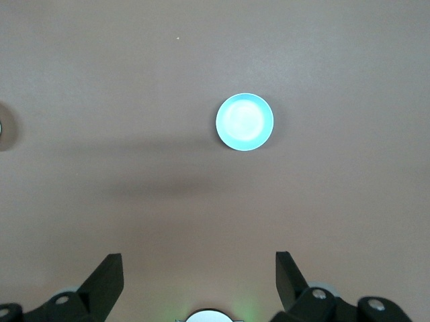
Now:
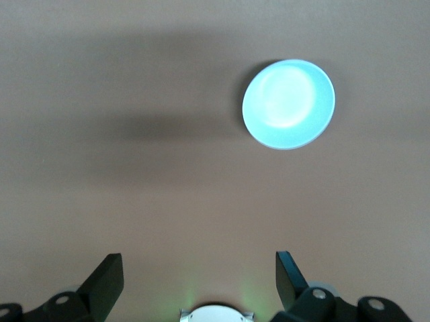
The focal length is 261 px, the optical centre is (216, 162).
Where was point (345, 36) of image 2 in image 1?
[276, 81]
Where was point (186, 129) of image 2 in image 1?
[181, 145]
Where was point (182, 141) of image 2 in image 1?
[178, 154]
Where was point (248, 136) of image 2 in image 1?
[224, 148]
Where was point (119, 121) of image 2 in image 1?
[135, 142]
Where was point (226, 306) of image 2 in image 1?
[220, 312]
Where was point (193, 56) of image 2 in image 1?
[185, 96]
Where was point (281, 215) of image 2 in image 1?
[255, 212]
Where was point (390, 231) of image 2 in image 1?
[340, 221]
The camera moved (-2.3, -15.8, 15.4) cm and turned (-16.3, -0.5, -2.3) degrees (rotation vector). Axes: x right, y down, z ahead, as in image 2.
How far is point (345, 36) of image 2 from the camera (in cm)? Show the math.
Match in image 1: (276, 81)
Lens distortion: small
Corrected for the turn = (276, 81) rotated by (16.3, 0.5, 2.3) degrees = (293, -8)
Disparity in x = 293 - 345 = -52 px
Pixels from centre = 293 - 216 = 77 px
Depth = (focal length · move right - pixels from centre · move ahead) / disparity = (261 · (-2.3) - 77 · 15.4) / (-52) = (-600.3 - 1185.8) / (-52) = -1786.1 / (-52) = 34.3 cm
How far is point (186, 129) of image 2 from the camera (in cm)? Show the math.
Match in image 1: (181, 145)
Lens distortion: small
Corrected for the turn = (181, 145) rotated by (16.3, 0.5, 2.3) degrees = (184, 65)
Disparity in y = 65 - 129 = -64 px
Pixels from centre = 65 - 162 = -97 px
Depth = (focal length · move down - pixels from centre · move ahead) / disparity = (261 · (-15.8) - (-97) · 15.4) / (-64) = (-4123.8 - (-1493.8)) / (-64) = -2630 / (-64) = 41.1 cm
